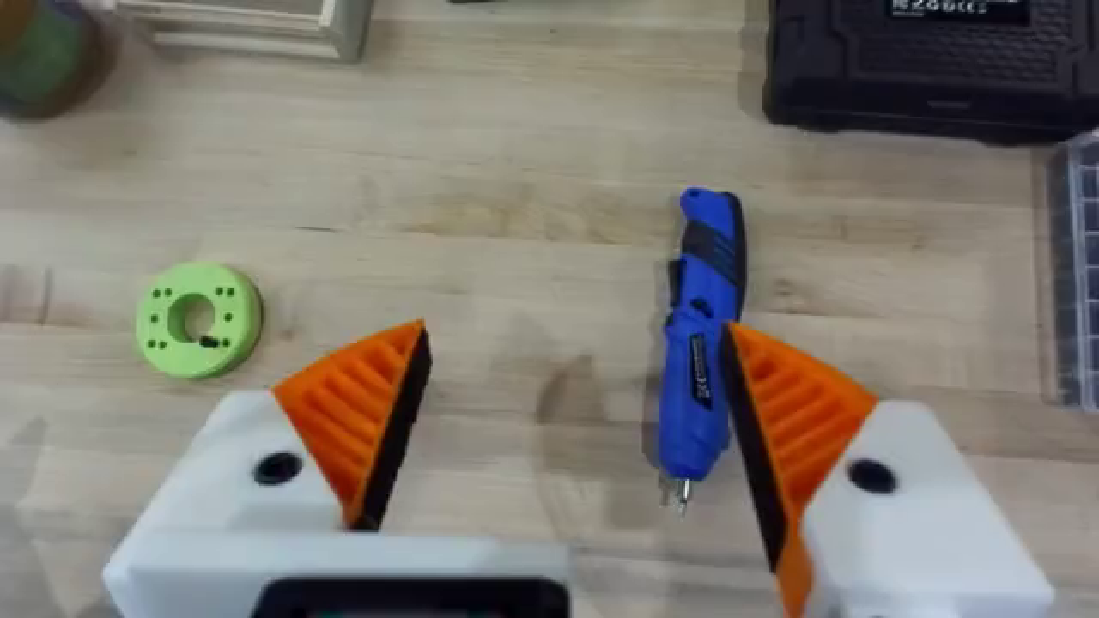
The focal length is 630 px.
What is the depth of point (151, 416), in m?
0.478
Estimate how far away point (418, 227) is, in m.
0.492
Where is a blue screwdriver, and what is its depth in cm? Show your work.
Pixel: (708, 273)
Opposite edges: (694, 482), (712, 192)
Size in pixels = sqrt((712 - 694)**2 + (482 - 192)**2) = 291 px
Actual size ~ 20.0 cm
Depth = focal length * actual size / size in pixels = 630 * 20.0 / 291 = 43.3 cm
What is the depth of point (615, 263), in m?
0.477
